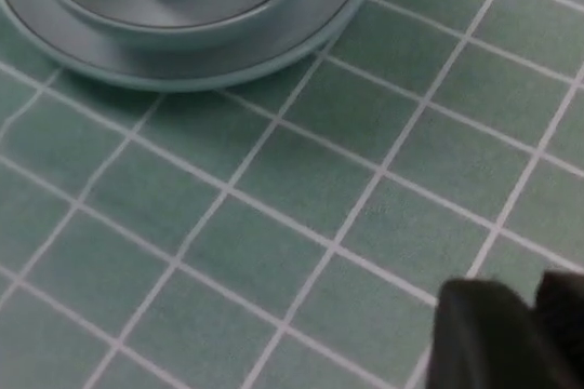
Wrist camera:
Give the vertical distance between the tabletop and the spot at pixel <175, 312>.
About 0 mm
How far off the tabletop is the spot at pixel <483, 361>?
About 261 mm
